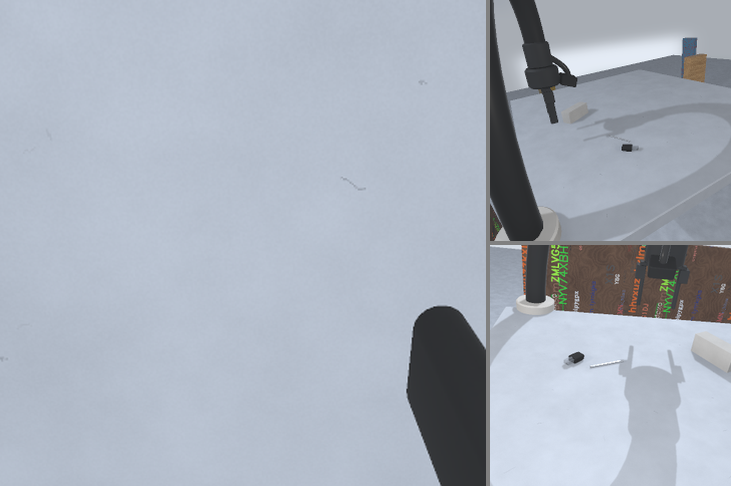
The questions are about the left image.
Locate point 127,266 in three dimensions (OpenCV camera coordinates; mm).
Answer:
(-31, 6, 163)

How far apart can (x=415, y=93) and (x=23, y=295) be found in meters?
0.116

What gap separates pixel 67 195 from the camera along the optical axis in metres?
0.156

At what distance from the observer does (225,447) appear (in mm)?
186

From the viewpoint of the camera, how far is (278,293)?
16.5 centimetres

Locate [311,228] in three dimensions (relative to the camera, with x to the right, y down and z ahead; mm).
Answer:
(18, -4, 158)

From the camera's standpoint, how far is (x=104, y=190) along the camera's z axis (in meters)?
0.155

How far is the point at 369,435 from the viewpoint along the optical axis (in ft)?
0.600

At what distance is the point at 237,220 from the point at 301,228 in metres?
0.017

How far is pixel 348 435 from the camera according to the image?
0.183 metres

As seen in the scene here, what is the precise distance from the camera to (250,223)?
0.518 feet

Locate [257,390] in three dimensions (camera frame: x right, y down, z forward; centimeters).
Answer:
(0.4, 4.3, 17.8)

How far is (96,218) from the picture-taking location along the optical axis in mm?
158

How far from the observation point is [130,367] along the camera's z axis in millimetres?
176
